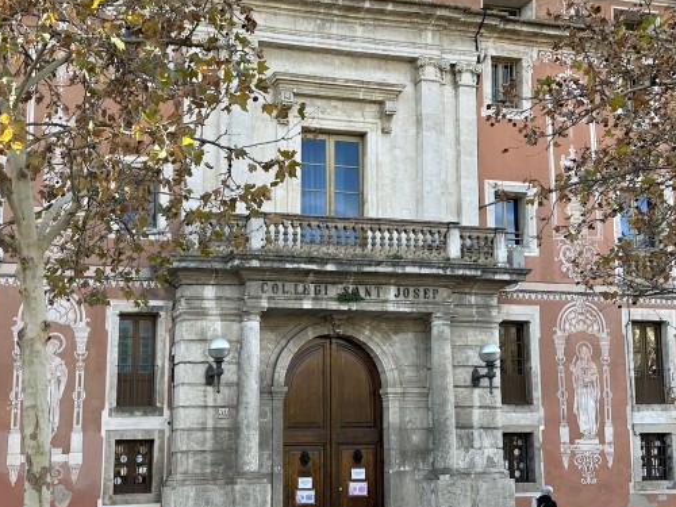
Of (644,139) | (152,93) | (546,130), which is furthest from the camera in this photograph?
(546,130)

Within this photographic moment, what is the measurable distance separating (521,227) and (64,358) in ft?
33.0

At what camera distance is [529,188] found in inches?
803

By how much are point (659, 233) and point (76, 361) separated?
10683 millimetres

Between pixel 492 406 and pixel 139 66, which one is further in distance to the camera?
pixel 492 406

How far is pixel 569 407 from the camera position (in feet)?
71.3

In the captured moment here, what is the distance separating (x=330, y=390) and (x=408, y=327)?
2.02 meters

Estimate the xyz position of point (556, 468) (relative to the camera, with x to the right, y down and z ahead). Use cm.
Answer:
(454, 447, 2137)

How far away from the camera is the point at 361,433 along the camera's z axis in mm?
20167

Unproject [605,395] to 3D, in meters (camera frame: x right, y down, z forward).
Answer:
(5.74, 3.05, 22.07)

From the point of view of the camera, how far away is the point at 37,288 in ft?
33.1

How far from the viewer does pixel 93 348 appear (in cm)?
1857

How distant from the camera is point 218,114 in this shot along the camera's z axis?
19.6m

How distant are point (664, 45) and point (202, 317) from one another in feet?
33.4

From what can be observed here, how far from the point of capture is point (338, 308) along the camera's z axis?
1924 cm

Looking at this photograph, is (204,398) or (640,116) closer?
(640,116)

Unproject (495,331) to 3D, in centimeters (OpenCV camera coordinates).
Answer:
(319, 159, 2067)

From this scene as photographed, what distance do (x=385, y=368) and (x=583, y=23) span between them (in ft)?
30.4

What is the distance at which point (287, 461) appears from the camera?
19452 millimetres

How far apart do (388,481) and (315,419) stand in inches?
73.3

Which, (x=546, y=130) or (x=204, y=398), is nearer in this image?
(x=204, y=398)

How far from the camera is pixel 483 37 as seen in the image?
22.1 m

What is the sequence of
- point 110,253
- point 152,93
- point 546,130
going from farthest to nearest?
point 546,130 → point 110,253 → point 152,93
